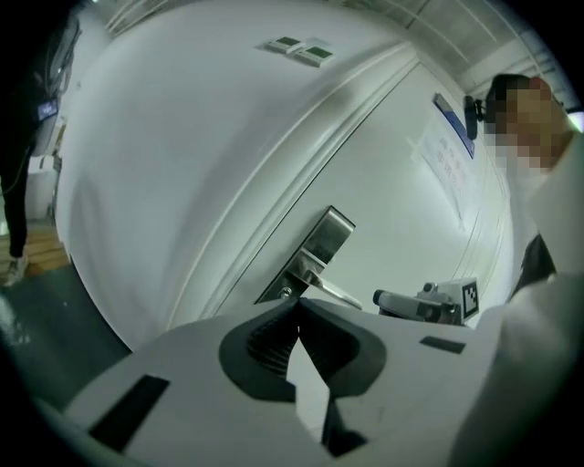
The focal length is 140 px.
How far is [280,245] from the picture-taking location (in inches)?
10.85

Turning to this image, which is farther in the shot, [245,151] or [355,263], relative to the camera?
[355,263]

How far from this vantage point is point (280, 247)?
276mm

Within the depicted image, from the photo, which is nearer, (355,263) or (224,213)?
(224,213)

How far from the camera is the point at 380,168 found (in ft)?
0.913

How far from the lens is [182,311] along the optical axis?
0.262 meters

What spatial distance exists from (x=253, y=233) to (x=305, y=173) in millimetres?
157

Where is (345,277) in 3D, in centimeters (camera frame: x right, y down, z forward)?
(11.5, 10.3, 29.2)

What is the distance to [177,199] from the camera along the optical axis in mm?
242

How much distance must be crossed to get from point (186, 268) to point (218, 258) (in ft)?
0.276

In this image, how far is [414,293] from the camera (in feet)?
0.997

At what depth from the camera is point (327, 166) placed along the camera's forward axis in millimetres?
268

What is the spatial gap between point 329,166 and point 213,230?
0.271m

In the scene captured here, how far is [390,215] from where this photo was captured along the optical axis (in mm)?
289

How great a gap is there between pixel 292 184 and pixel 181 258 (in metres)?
0.287

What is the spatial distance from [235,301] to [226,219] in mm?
186

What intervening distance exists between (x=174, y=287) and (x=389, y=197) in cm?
55.3

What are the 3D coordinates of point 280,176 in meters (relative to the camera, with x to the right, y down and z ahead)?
(-0.027, -0.107, 0.252)

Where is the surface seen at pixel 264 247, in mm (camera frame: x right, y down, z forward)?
(-61, 32, 275)

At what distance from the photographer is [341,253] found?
286mm
